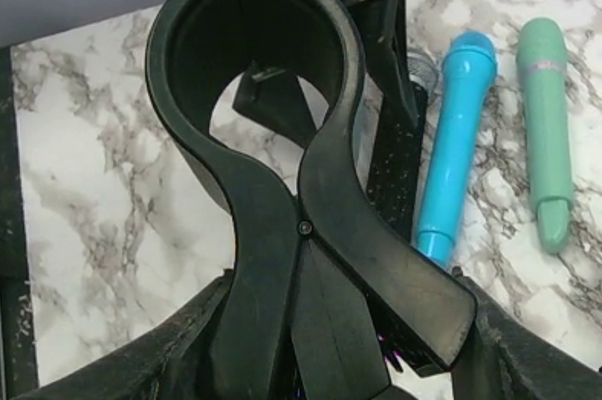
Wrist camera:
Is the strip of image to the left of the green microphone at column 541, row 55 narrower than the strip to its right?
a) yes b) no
b
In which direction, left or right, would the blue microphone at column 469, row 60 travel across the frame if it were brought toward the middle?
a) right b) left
b
